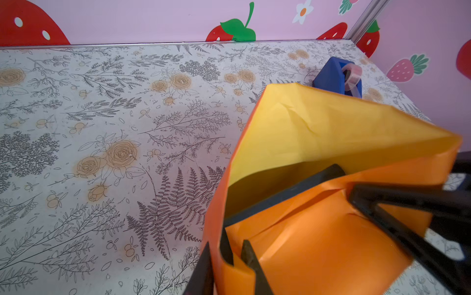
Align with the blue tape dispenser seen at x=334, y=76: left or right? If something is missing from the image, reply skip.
right
